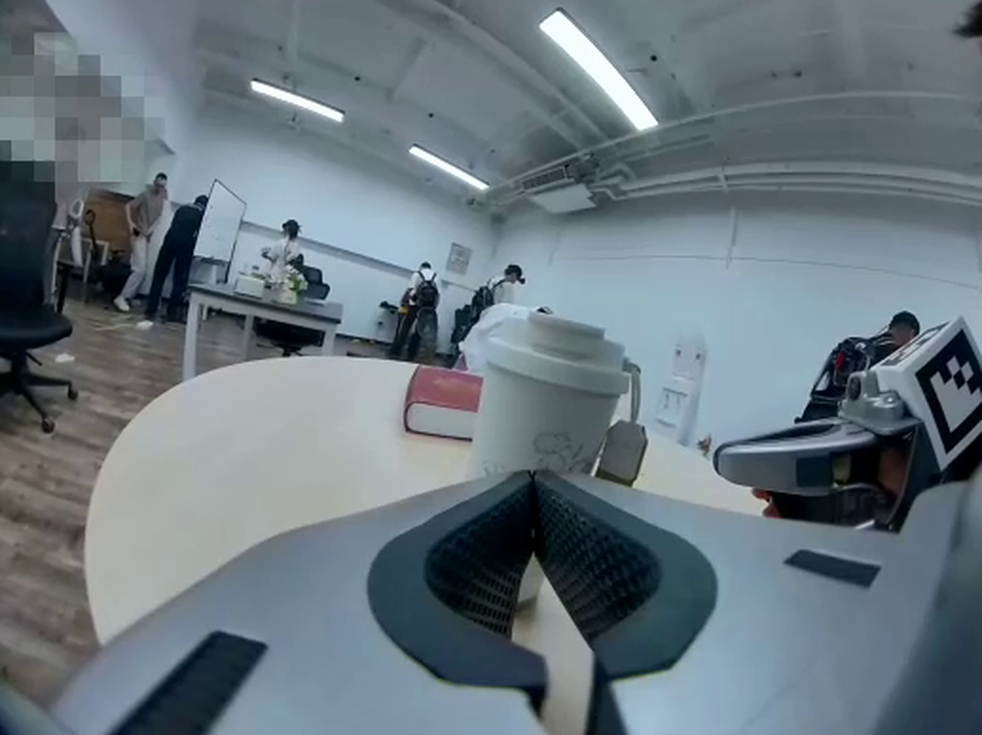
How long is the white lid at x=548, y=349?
6.9cm

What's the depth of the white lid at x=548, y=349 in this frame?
14.4cm

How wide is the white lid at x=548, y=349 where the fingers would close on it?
3.2cm

